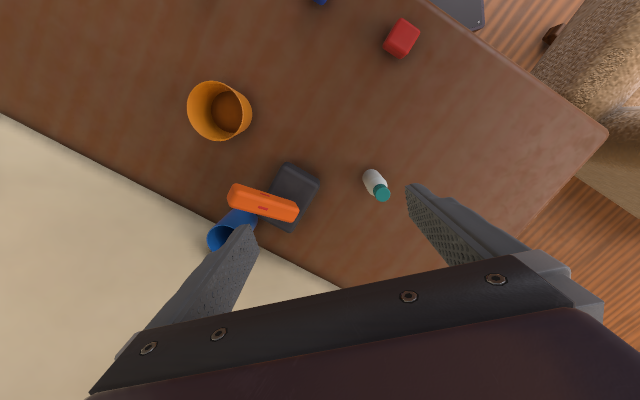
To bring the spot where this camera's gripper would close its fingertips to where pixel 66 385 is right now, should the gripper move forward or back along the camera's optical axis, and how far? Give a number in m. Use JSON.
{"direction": "forward", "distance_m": 0.069}

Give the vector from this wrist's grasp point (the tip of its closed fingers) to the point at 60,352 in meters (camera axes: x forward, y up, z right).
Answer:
(0.088, -0.146, -0.278)

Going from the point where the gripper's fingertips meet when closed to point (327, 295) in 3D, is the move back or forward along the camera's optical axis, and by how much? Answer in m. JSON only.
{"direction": "back", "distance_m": 0.113}

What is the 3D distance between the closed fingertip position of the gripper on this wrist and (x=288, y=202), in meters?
0.31

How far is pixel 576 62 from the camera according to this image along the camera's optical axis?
77.8cm

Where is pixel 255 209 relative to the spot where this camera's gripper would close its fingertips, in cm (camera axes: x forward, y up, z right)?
(25.9, -0.2, -11.6)

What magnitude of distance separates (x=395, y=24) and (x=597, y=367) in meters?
0.53

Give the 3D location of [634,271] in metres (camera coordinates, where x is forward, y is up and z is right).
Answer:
(1.597, -0.439, 1.930)

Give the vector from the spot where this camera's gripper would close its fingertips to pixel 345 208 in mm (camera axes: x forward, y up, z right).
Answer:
(407, -5, 52)

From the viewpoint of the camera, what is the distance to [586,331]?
0.146 feet

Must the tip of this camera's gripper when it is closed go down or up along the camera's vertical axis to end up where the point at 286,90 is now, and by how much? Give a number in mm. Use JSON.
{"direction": "up", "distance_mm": 233}

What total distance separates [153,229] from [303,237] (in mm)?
305

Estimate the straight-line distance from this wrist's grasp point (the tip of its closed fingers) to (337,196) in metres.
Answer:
0.40

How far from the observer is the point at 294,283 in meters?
0.58

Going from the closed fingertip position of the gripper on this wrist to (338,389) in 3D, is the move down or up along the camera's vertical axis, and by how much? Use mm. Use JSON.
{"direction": "down", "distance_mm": 19}

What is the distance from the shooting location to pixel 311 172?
1.866 ft

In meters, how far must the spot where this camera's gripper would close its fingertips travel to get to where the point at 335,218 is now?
0.42

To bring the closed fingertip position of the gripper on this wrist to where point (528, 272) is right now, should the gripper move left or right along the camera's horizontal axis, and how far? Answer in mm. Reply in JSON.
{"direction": "right", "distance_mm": 43}

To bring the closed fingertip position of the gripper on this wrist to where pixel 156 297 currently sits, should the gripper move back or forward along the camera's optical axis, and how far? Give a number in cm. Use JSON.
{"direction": "forward", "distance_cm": 19.6}

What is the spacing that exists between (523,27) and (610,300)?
1.77m
